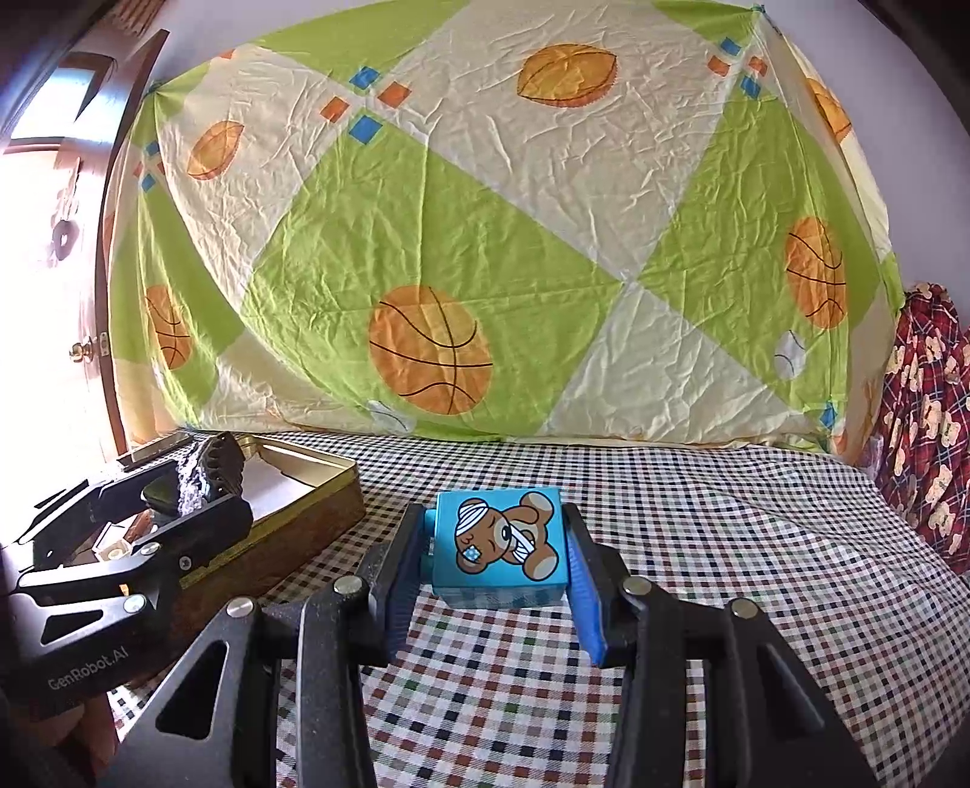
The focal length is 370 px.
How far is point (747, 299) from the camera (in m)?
0.370
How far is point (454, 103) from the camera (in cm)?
34.2
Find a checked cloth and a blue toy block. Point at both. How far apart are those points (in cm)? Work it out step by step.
Checked cloth: pixel (490, 696), depth ~ 15.3 cm
Blue toy block: pixel (500, 543), depth ~ 10.1 cm
Offset in the image plane ~ 10.8 cm
Depth offset = 15.3 - 10.1 = 5.2 cm
Distance = sqrt(offset in the image plane**2 + depth offset**2) = sqrt(10.8**2 + 5.2**2) = 12.0 cm
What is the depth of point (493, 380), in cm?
43.9
